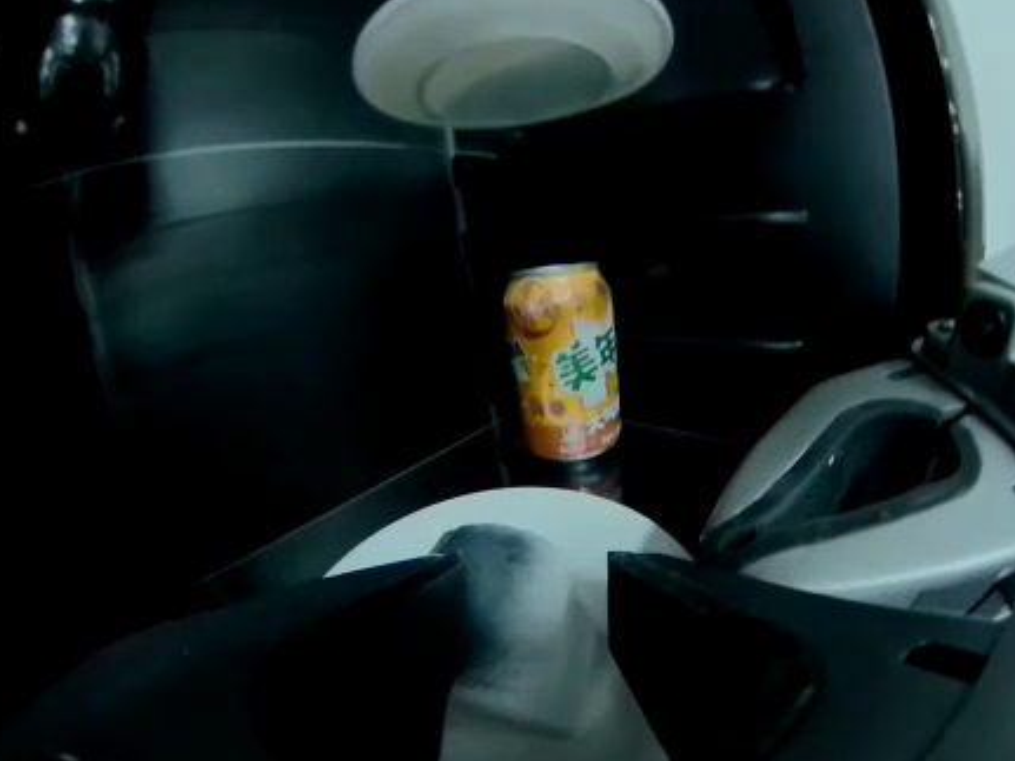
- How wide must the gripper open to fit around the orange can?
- Roughly 6.0 cm
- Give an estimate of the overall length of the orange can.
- Roughly 11.4 cm
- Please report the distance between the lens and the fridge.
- Roughly 16.1 cm
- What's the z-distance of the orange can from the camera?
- Roughly 19.1 cm
